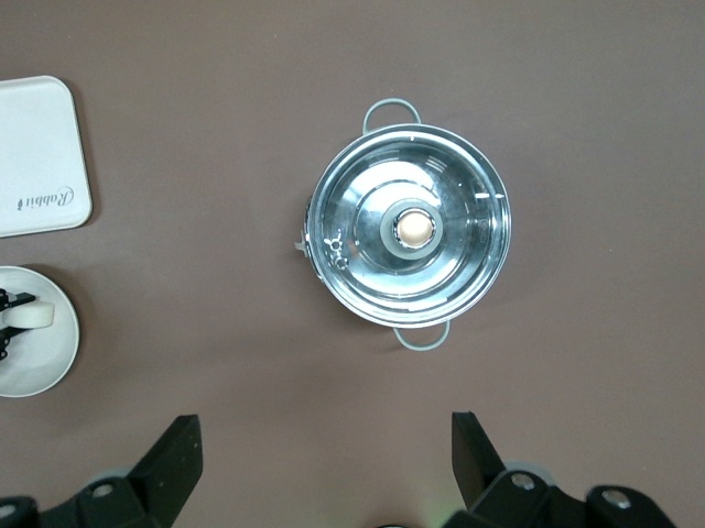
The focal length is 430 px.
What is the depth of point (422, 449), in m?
0.670
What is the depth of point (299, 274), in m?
0.648
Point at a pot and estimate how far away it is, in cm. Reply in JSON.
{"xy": [404, 237], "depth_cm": 46.2}
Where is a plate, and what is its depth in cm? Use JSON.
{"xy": [40, 358], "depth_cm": 65.1}
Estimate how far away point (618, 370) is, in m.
0.658
